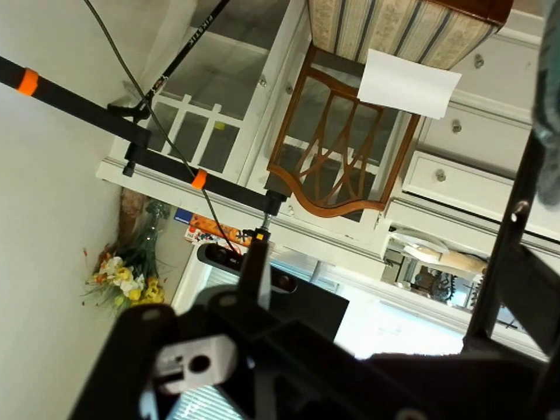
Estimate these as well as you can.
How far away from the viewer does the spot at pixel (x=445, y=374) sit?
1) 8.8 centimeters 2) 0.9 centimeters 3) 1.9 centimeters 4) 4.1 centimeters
1)
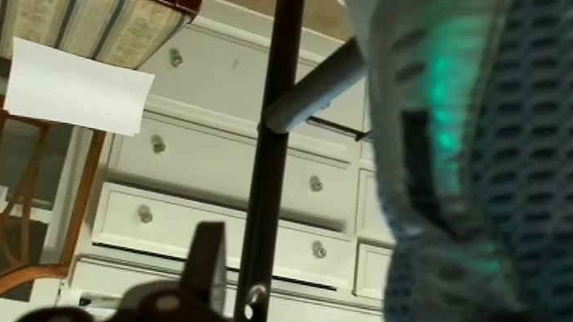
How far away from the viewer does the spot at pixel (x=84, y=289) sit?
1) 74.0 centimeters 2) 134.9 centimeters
2)
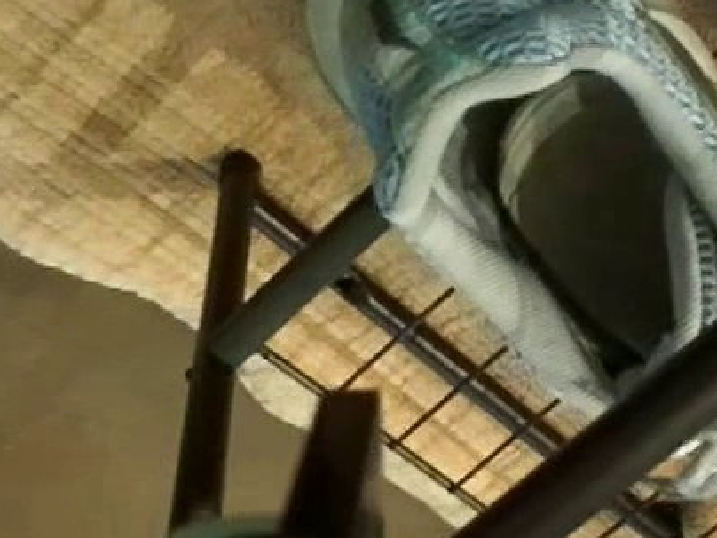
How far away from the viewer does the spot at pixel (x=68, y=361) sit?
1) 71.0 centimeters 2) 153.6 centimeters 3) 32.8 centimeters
2)
